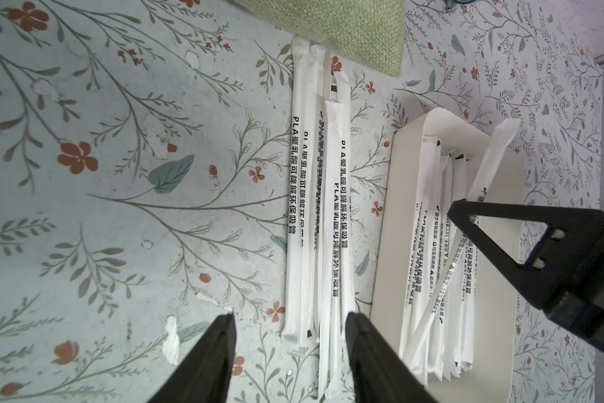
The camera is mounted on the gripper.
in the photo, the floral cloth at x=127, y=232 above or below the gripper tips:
above
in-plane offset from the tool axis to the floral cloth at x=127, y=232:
left by 0.104 meters and up by 0.002 meters
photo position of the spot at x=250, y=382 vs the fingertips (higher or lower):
lower
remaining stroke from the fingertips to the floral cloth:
0.057 meters
